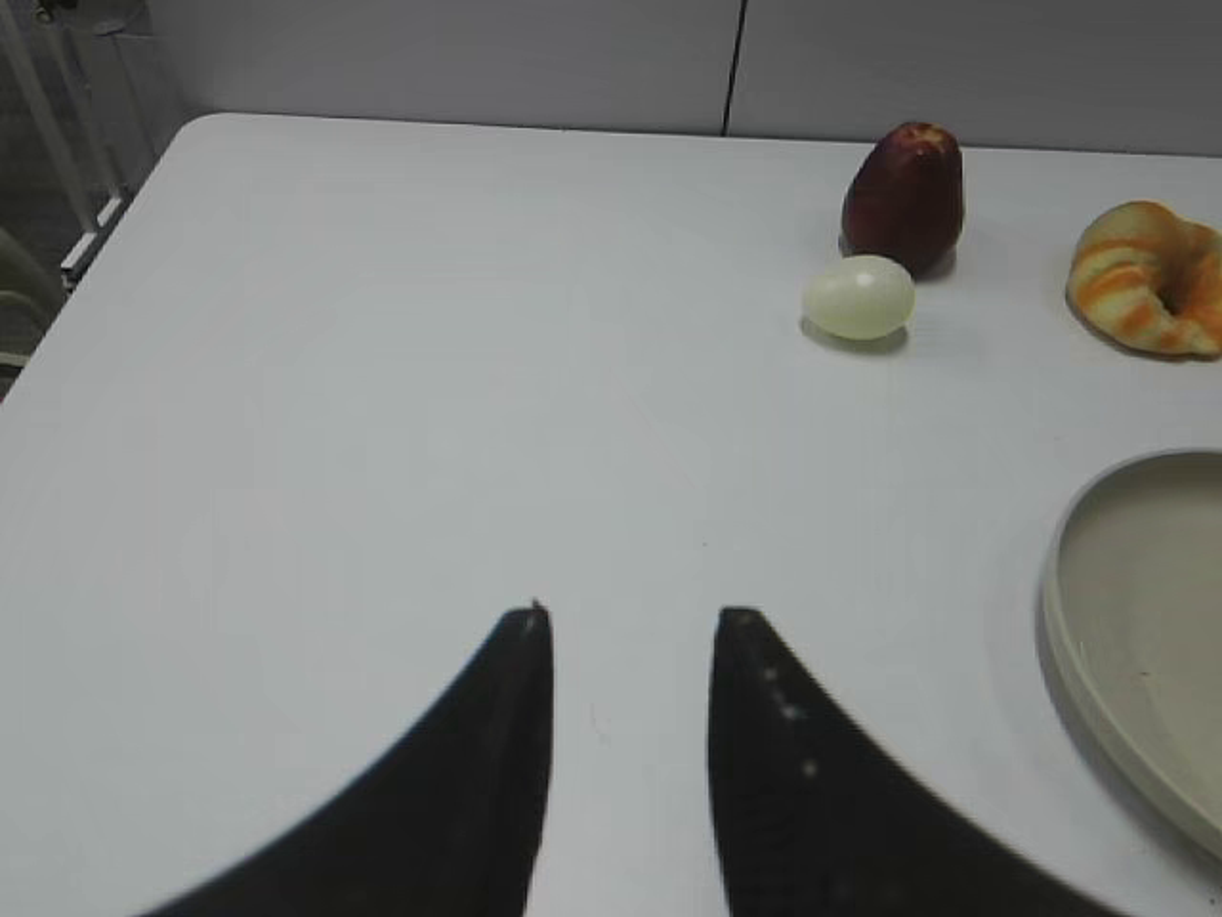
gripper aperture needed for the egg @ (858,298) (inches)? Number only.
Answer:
2.2
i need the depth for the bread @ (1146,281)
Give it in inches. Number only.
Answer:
19.5
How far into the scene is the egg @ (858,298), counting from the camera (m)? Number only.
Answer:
0.474
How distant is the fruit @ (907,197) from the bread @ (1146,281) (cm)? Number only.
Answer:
13.1
